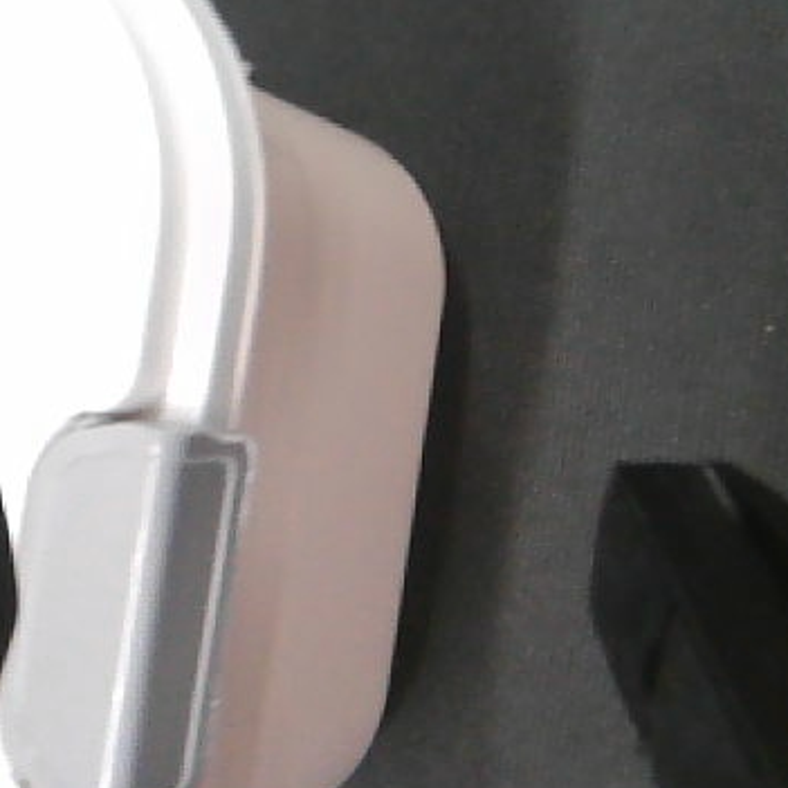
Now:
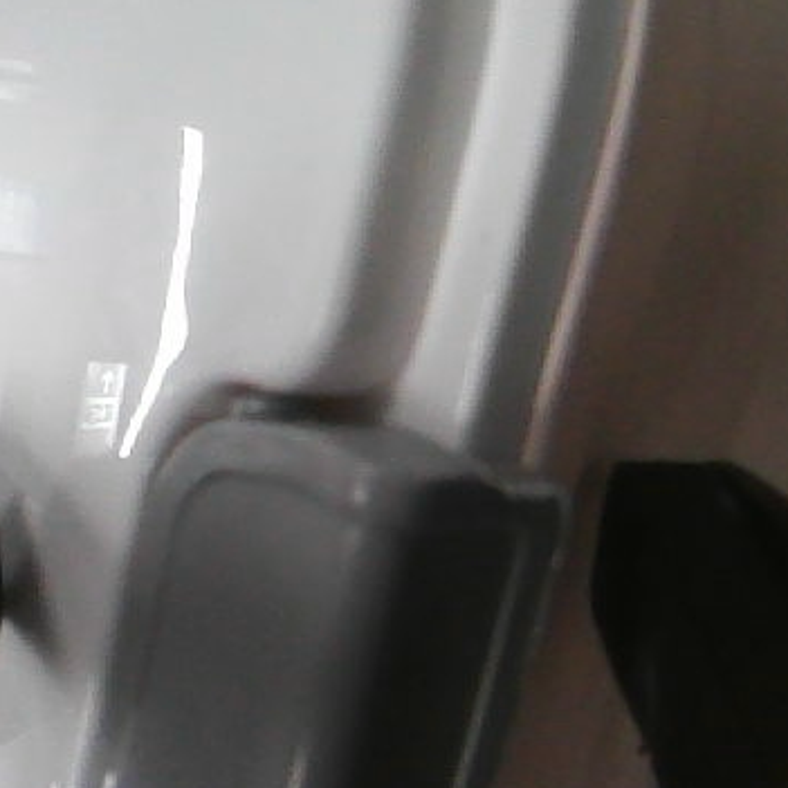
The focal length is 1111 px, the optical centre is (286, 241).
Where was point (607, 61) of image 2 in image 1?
[248, 230]
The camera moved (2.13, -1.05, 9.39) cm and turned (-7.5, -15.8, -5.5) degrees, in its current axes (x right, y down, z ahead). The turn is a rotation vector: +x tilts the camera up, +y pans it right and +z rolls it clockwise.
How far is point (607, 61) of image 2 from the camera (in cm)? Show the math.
In image 1: (248, 230)
Lens distortion: small
Corrected for the turn = (248, 230) rotated by (7.5, 15.8, 5.5) degrees = (569, 92)
Shift in x = 569 - 607 = -38 px
Pixels from centre = 569 - 286 = 283 px
Depth = (focal length · move right - pixels from centre · move ahead) / shift = (1111 · 2.13 - 283 · 9.39) / (-38) = (2366.43 - 2657.37) / (-38) = -290.94 / (-38) = 7.7 cm
